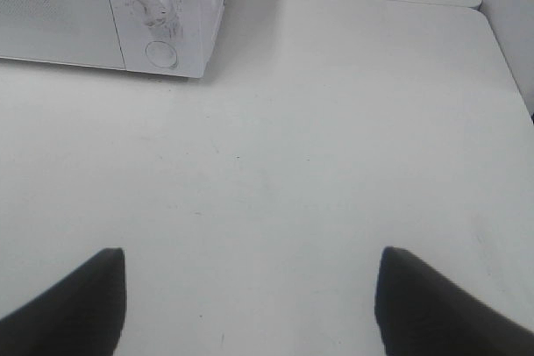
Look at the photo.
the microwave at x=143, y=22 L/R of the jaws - left
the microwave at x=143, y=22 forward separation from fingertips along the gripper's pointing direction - 37 cm
